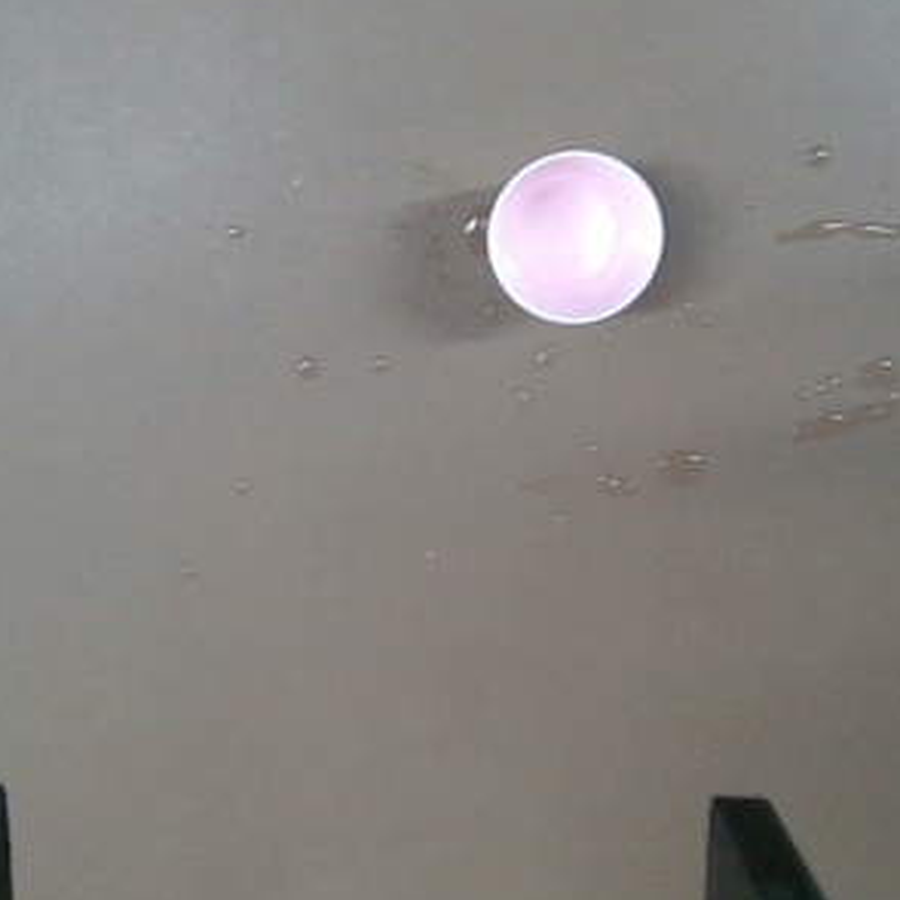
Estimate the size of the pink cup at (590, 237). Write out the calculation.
Actual span ≈ 8.7 cm
Edges: (485, 237), (662, 237)
Span in pixels = 662 - 485 = 177 px
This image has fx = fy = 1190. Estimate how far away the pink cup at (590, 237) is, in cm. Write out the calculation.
Distance = focal length · actual span / span in pixels = 1190 · 8.7 / 177 = 58.5 cm
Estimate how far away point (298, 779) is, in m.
0.671
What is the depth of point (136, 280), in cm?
62.2
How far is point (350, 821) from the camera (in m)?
0.675
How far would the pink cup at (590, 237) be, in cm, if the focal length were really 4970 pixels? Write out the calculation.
Distance = focal length · actual span / span in pixels = 4970 · 8.7 / 177 = 244.3 cm
